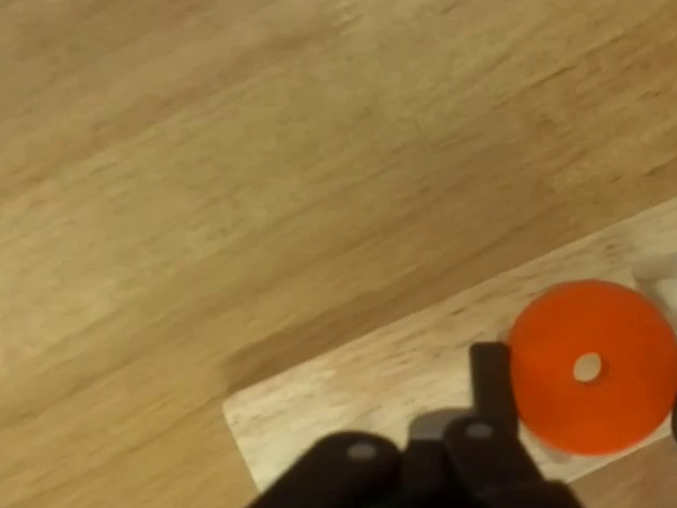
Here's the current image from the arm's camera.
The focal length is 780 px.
- Find the pale wooden platform. Give the pixel, then the depth in cm.
= x=362, y=388, 18.9 cm
- Range to the surface at x=10, y=405? Report lengths in cm. Just the number.
= 20.5
